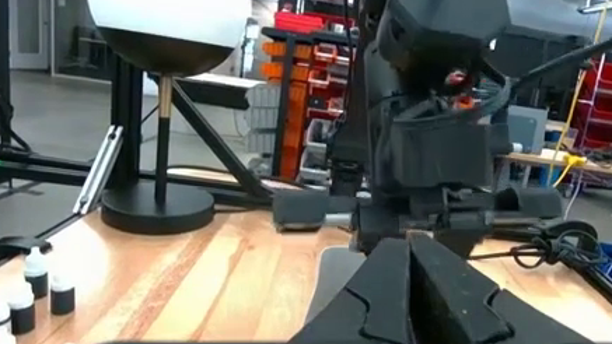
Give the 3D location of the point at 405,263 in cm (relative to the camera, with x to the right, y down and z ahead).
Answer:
(1.9, 1.8, 8.5)

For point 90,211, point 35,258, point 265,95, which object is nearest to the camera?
point 35,258

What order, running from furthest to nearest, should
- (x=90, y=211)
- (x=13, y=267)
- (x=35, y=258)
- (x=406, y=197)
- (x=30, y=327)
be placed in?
(x=90, y=211) → (x=13, y=267) → (x=35, y=258) → (x=30, y=327) → (x=406, y=197)

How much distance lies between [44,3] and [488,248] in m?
5.82

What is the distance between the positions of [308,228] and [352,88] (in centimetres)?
22.0

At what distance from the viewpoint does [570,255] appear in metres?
0.62

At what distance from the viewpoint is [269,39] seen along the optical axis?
8.562 feet

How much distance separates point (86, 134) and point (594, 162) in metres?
3.63

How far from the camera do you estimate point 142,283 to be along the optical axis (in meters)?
0.50

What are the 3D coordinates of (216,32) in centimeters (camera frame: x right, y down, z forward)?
(-11.0, -17.5, 58.7)

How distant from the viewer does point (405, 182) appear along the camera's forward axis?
0.25 metres

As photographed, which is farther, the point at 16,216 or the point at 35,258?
the point at 16,216

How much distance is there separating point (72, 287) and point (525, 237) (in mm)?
648

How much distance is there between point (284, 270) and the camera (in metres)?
0.56

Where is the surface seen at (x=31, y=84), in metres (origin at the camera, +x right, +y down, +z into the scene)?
(-3.127, -1.008, 5.618)

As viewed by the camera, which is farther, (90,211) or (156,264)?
(90,211)

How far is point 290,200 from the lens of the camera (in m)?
0.26

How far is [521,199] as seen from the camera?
26.6 cm

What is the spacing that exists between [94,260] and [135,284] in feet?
0.25

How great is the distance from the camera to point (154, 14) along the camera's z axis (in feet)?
1.82

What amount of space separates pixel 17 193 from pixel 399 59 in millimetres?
3454

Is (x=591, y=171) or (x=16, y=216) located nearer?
(x=591, y=171)

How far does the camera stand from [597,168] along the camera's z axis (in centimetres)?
211.4
